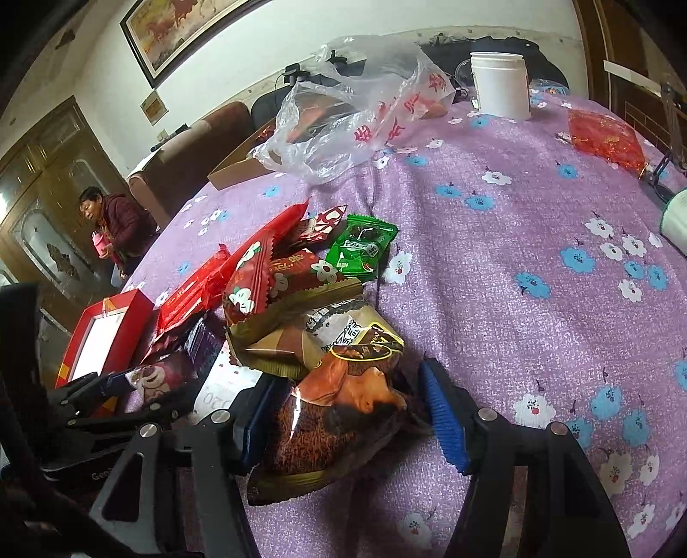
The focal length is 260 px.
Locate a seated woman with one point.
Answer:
[117, 223]

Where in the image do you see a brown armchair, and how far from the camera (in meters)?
(188, 158), 1.115 meters

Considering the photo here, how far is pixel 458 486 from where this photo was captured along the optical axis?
8.4cm

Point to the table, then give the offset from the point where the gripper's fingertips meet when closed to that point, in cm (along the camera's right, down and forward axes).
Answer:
(515, 240), offset (11.0, -7.4, 2.1)

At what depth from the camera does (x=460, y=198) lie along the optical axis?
0.19 m

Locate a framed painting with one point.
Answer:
(180,31)

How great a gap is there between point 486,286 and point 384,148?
0.20 meters

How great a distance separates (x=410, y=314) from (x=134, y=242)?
190.8 cm

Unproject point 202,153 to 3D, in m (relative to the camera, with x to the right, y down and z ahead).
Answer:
(-0.852, -0.819, 1.191)

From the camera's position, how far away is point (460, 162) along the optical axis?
0.22 metres

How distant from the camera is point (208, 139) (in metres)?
1.20

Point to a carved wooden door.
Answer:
(47, 193)

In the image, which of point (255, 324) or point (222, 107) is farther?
point (222, 107)

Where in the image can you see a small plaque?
[153, 107]

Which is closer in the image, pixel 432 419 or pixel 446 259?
pixel 432 419

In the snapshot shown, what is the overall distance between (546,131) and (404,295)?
1.012 ft

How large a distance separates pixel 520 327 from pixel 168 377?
0.22 metres

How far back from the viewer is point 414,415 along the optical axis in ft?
0.32

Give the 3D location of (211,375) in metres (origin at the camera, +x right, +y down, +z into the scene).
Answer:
(-0.083, 0.048, 0.139)

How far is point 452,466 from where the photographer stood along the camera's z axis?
0.09 metres

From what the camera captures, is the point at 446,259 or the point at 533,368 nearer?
the point at 533,368

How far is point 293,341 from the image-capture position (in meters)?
0.11

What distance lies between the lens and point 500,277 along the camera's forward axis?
138 mm
